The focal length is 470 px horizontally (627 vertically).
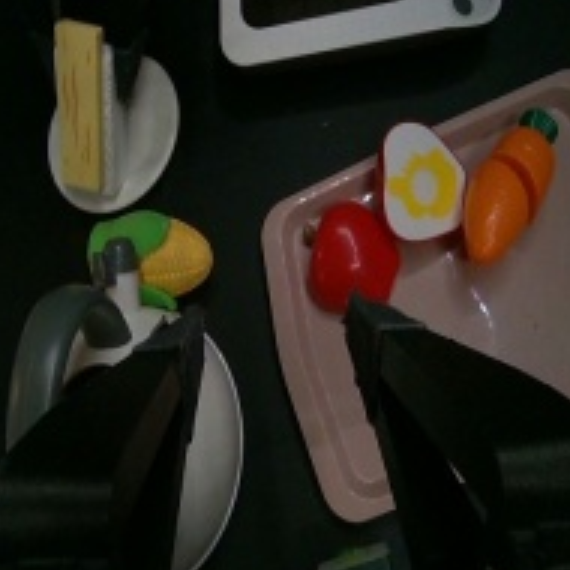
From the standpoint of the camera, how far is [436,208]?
295mm

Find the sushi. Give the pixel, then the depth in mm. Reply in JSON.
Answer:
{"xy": [82, 91], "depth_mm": 295}

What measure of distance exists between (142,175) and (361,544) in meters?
0.240

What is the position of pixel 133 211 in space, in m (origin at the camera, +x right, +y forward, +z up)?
(-0.112, 0.341, 0.041)

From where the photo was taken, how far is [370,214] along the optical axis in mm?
303

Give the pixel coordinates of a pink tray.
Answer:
[484,337]

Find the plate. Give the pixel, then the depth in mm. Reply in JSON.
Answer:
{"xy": [148, 130], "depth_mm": 355}

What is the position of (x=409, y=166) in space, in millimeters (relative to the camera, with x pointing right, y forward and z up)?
(77, 298, 56)

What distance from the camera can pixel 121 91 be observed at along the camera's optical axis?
0.318 metres

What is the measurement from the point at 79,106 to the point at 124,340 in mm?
131

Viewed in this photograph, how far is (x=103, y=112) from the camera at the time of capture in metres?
0.303

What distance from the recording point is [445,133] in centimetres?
32.1

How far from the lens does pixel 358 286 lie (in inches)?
11.37

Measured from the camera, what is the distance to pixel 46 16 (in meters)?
0.291

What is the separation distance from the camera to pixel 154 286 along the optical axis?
29.8cm

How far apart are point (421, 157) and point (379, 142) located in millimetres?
46
